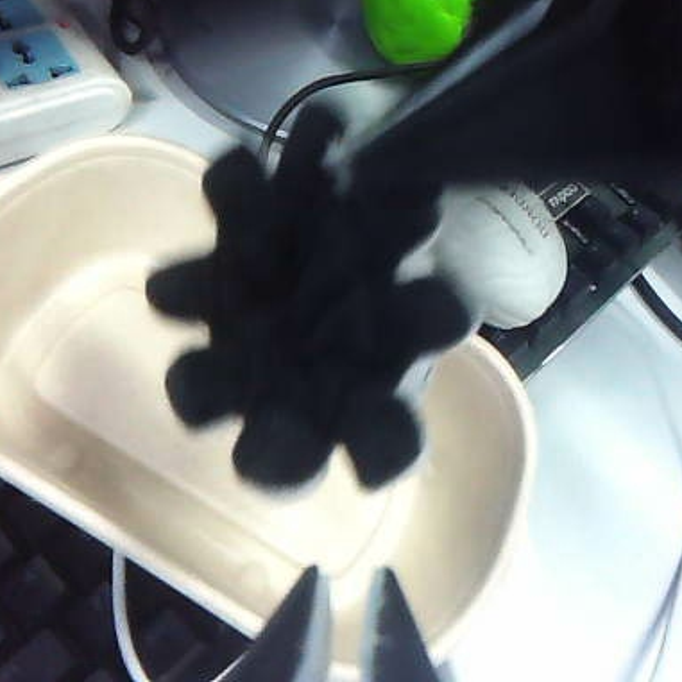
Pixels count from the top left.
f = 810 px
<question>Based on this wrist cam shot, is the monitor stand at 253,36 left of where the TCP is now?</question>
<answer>Yes</answer>
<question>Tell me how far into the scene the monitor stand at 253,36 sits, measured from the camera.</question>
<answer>About 17.8 inches</answer>
